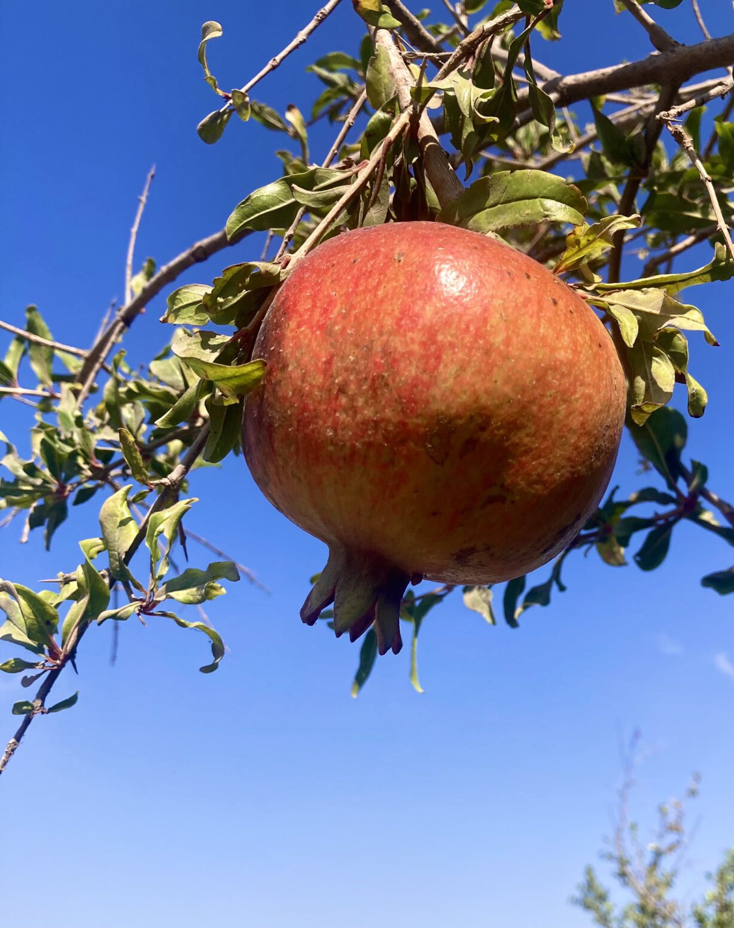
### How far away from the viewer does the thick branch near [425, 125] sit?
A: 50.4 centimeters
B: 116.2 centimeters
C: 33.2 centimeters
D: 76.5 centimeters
C: 33.2 centimeters

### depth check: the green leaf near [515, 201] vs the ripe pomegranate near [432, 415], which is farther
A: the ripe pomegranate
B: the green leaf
B: the green leaf

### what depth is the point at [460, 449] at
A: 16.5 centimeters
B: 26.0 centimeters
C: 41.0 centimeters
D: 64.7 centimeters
B: 26.0 centimeters

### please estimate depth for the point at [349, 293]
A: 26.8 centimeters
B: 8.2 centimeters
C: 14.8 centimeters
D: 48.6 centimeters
A: 26.8 centimeters

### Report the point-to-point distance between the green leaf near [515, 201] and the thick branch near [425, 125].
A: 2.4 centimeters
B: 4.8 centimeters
B: 4.8 centimeters

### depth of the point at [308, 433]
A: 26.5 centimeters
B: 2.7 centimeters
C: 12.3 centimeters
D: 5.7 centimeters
A: 26.5 centimeters

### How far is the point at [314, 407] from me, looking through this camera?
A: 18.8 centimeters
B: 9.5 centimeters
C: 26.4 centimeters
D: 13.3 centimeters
C: 26.4 centimeters

